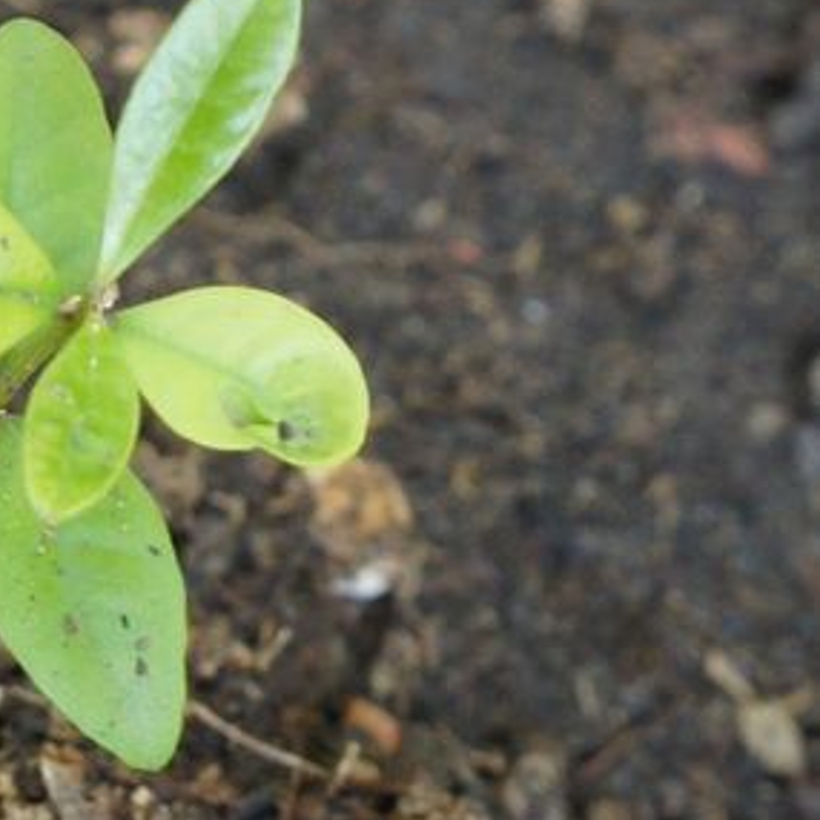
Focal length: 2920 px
A ruler laid along the small stick at (253, 744) would read about two centimetres.
As far as I can tell, the small stick at (253, 744) is thirty-five centimetres from the camera.
The small sprout at (35, 322) sits twenty-seven centimetres from the camera.
